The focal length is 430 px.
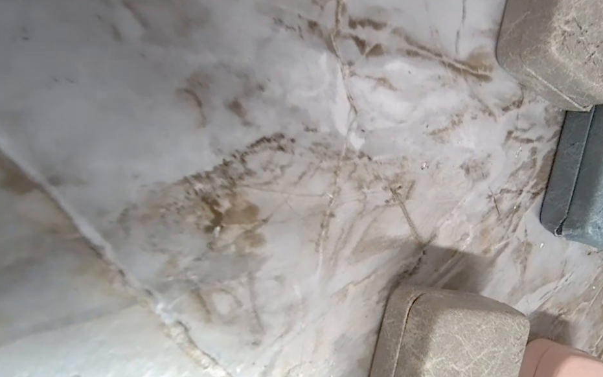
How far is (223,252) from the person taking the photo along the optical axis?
0.526 feet

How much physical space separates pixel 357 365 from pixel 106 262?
0.104 meters

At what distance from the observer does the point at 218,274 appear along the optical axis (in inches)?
6.30

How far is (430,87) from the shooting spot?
0.616ft

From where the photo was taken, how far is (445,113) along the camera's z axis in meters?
0.193

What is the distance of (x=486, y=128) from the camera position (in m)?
0.204

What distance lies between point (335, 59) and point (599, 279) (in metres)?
0.239

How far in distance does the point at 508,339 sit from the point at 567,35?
4.99 inches

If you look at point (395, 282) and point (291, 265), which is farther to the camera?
point (395, 282)

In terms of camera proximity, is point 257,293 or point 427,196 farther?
point 427,196

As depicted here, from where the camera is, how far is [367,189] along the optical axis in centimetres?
18.0

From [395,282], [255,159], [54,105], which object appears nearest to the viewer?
[54,105]

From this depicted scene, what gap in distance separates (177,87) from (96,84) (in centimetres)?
2.0

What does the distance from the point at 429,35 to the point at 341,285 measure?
0.105 m

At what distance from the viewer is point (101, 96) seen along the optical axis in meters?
0.144

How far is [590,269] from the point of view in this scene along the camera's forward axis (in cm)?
25.8

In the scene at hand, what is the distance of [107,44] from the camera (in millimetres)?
143

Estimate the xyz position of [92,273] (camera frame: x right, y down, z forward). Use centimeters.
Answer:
(-5.9, 2.5, 14.6)

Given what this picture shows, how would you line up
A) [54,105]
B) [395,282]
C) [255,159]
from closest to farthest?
[54,105] < [255,159] < [395,282]

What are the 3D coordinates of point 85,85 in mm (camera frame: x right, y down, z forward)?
(-56, -24, 142)

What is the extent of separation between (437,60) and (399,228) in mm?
70

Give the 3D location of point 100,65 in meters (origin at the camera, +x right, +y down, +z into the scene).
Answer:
(-0.052, -0.030, 0.143)

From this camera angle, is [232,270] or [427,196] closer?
[232,270]
